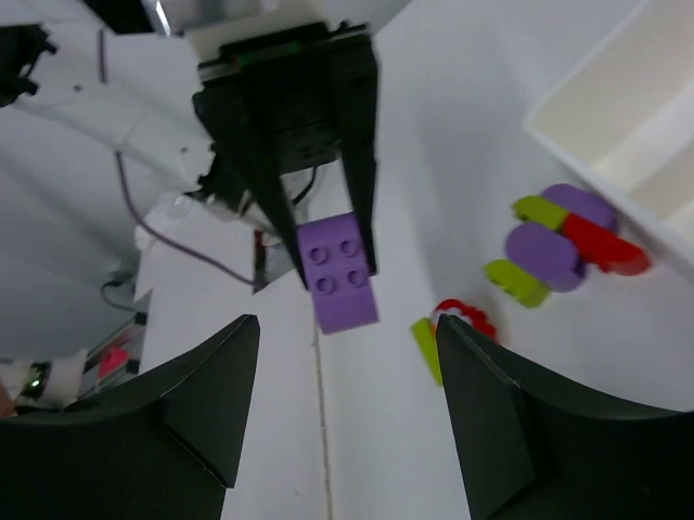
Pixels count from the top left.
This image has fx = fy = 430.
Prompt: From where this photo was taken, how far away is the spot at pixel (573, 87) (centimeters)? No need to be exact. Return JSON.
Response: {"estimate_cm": 31}

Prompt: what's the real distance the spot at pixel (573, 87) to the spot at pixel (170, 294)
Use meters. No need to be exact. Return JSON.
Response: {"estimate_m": 0.81}

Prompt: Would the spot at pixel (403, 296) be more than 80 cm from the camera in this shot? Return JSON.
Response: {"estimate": false}

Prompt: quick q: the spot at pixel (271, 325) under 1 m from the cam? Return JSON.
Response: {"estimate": true}

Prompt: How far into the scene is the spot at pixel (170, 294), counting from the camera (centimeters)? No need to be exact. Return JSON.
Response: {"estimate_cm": 88}

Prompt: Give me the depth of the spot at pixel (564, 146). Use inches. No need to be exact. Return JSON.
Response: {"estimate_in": 13}

